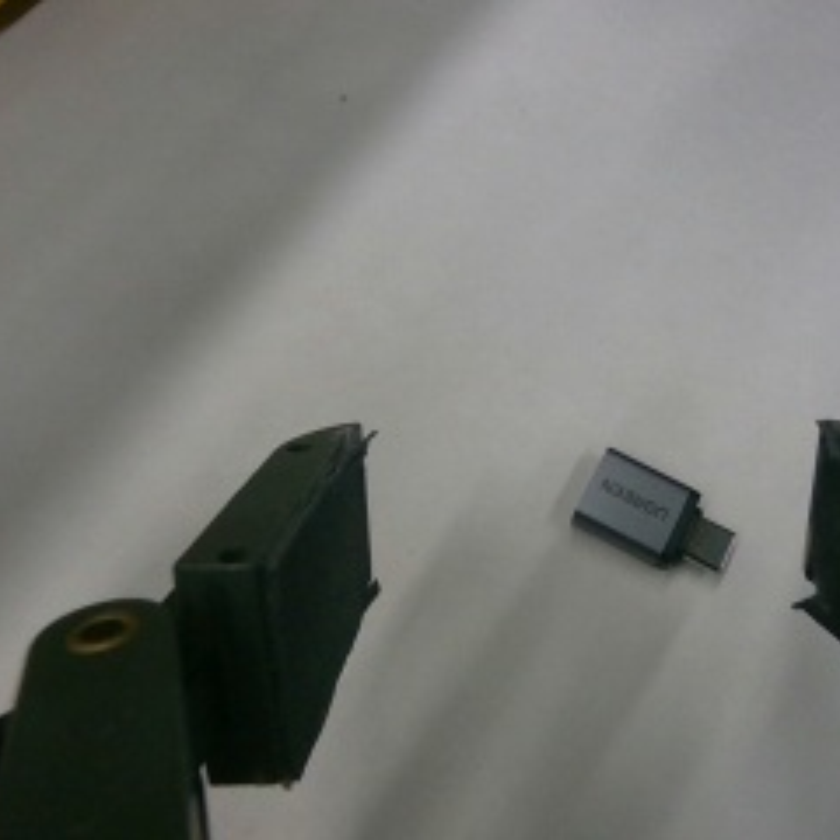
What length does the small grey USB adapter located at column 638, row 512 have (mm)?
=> 27 millimetres
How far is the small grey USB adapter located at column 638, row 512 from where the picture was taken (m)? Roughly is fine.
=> 0.13 metres
